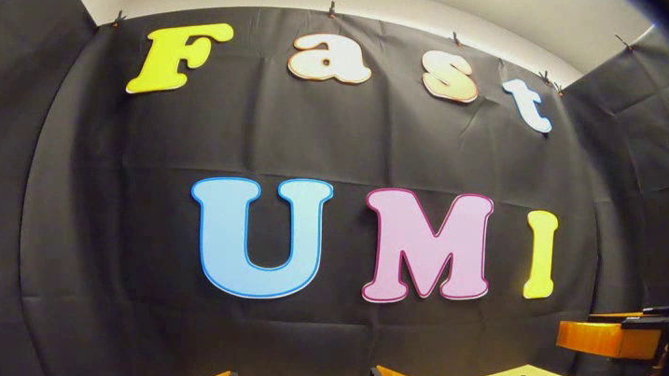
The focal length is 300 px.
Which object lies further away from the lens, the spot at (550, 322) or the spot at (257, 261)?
spot at (550, 322)

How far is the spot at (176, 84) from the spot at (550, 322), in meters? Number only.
1.45

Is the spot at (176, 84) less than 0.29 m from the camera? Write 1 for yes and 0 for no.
0

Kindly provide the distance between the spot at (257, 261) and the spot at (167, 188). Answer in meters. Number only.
0.30

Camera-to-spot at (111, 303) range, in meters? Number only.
0.54

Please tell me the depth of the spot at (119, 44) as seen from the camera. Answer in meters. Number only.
0.69

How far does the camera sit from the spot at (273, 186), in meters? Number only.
0.69

